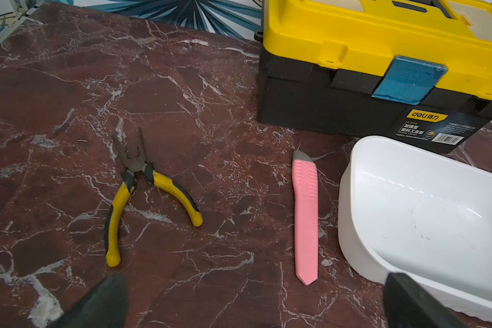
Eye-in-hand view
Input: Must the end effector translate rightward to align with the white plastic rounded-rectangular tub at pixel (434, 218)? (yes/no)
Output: Yes.
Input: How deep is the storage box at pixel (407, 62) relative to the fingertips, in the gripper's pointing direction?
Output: 245 mm.
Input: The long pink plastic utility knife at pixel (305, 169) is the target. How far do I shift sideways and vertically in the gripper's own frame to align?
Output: Right 68 mm, down 120 mm.
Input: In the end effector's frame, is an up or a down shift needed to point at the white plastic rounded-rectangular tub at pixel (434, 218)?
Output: Down.
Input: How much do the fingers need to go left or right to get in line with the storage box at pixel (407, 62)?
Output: Right 174 mm.
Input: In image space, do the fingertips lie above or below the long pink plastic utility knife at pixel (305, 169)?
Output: Below.
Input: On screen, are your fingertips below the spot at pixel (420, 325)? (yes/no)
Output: No.
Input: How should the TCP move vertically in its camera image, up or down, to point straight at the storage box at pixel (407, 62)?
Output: Up.
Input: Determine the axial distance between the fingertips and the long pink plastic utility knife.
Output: 241 mm.
